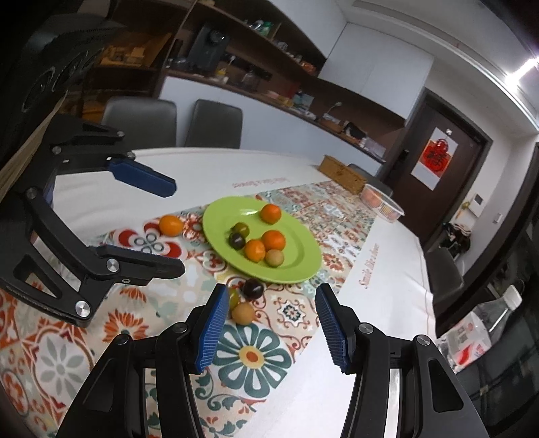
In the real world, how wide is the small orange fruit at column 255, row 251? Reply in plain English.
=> The small orange fruit at column 255, row 251 is roughly 31 mm across.
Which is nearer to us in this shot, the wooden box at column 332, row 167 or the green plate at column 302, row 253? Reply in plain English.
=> Comparing the wooden box at column 332, row 167 and the green plate at column 302, row 253, the smaller distance from the camera belongs to the green plate.
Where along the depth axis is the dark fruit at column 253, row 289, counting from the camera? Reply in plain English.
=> The dark fruit at column 253, row 289 sits 253 mm from the camera.
